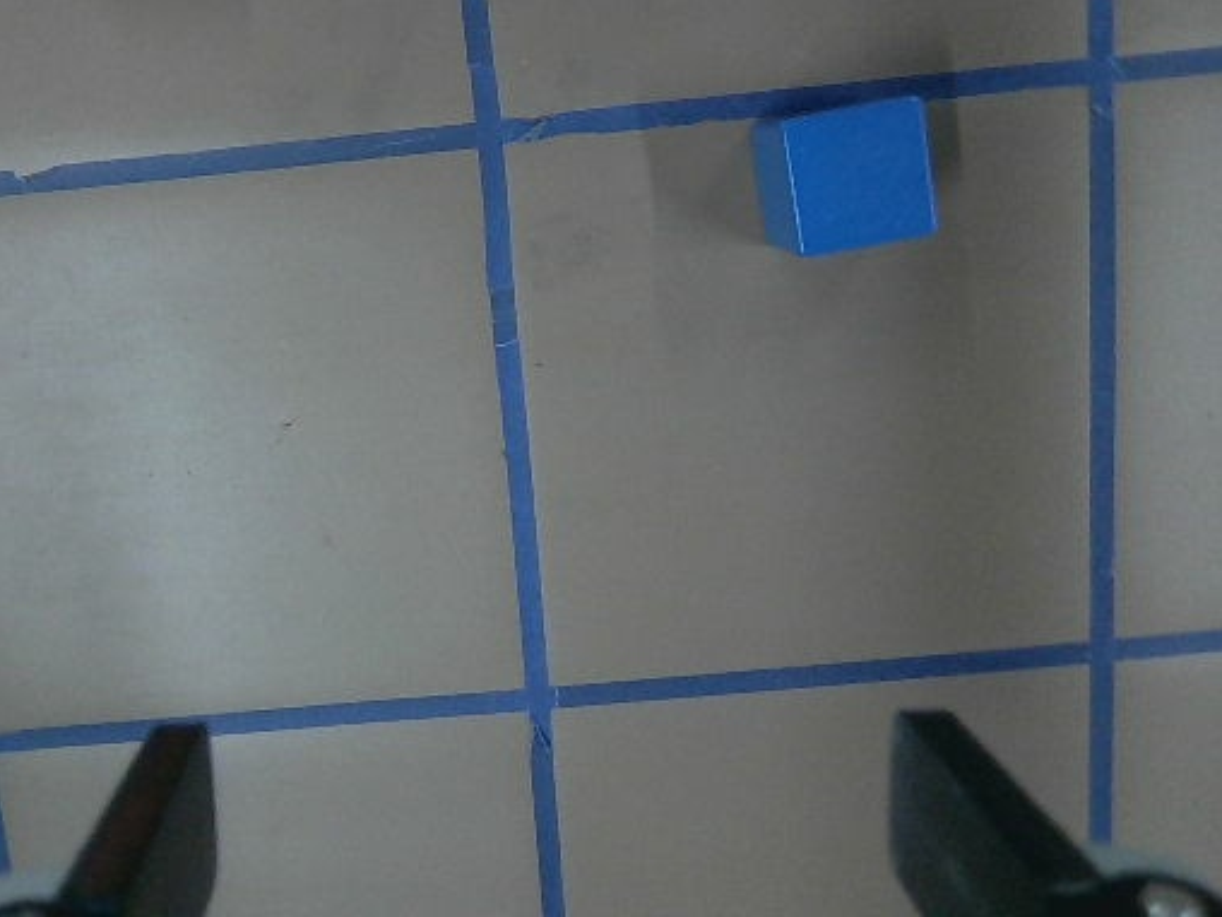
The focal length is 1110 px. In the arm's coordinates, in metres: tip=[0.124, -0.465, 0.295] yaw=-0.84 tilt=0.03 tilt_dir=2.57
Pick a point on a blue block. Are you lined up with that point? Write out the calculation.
Blue block: pixel (845, 176)
Spot straight below the gripper: (516, 407)
Offset right in the image ≈ 0.115 m
Offset up in the image ≈ 0.091 m
Image right, in the arm's axes = (cos(yaw), sin(yaw)) = (cos(-0.84), sin(-0.84)) = (0.667, -0.745)
Image up, in the arm's axes = (-sin(yaw), cos(yaw)) = (0.745, 0.667)
Move = offset right × image right + offset up × image up = 0.115 × (0.667, -0.745) + 0.091 × (0.745, 0.667) = (0.145, -0.025) m
Goal = tip + move = (0.124, -0.465) + (0.145, -0.025) = (0.269, -0.490) m
Length of the move = √(0.145² + (-0.025)²) = 0.147 m
Lined up (within 0.02 m)? 0.147 ≥ 0.02, so no
